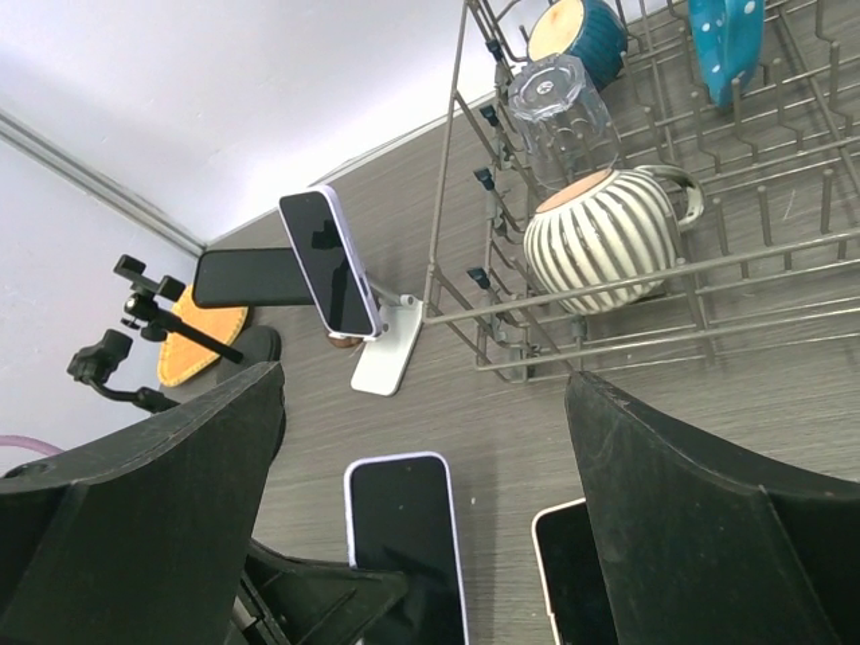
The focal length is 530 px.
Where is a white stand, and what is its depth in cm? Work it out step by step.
Position in the image: (386, 355)
Edge pixels: (379, 393), (396, 294)
Size in the image = √((396 − 379)² + (393 − 294)²) = 100 px
Real size ≈ 10.7 cm
Depth = focal length × real size / size in the image = 530 × 10.7 / 100 = 56.7 cm
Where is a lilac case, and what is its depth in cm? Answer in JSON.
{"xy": [327, 191], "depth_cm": 45.0}
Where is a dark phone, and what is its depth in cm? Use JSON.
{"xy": [398, 496], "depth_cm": 38.7}
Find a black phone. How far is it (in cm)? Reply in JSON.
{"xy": [571, 577], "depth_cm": 35.2}
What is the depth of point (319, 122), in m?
0.778
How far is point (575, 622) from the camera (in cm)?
33.8
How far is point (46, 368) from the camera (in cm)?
76.8
